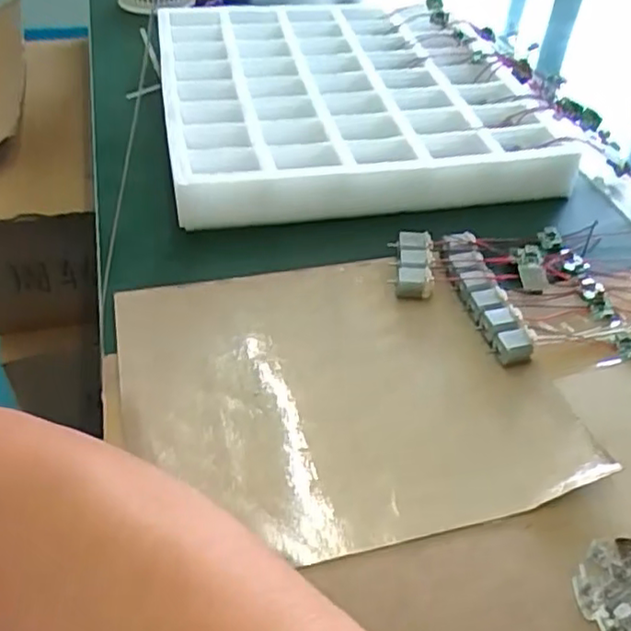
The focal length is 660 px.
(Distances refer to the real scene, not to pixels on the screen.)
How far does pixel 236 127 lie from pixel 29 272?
2.197 feet

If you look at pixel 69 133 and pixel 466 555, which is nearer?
pixel 466 555

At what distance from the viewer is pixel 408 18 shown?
2.246 feet

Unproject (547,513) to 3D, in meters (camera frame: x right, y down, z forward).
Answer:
(0.115, 0.098, 0.320)

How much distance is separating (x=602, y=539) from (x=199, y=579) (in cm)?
19.9

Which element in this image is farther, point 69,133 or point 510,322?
point 69,133

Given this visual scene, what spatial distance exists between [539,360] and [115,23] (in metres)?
0.715

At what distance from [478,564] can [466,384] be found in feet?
0.355

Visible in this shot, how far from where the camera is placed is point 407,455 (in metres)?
0.345

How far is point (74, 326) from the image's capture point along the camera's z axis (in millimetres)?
1131

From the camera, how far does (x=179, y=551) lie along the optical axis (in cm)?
22.9

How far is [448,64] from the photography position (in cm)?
62.0

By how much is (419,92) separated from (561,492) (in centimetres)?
38.0

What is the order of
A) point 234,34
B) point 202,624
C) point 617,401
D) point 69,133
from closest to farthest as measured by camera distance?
point 202,624 < point 617,401 < point 234,34 < point 69,133

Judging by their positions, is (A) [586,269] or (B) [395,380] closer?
(B) [395,380]

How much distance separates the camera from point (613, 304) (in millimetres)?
430

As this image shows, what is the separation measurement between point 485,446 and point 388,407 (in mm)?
57

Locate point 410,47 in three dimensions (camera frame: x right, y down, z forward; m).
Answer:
(0.094, -0.264, 0.656)

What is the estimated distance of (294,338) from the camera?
1.335 ft

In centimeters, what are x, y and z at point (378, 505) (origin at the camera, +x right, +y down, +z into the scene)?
(3.2, 9.5, 32.7)

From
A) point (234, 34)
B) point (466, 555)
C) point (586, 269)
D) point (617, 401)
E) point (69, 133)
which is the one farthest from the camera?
point (69, 133)

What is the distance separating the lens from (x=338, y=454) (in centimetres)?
34.9

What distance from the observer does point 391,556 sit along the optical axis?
304mm
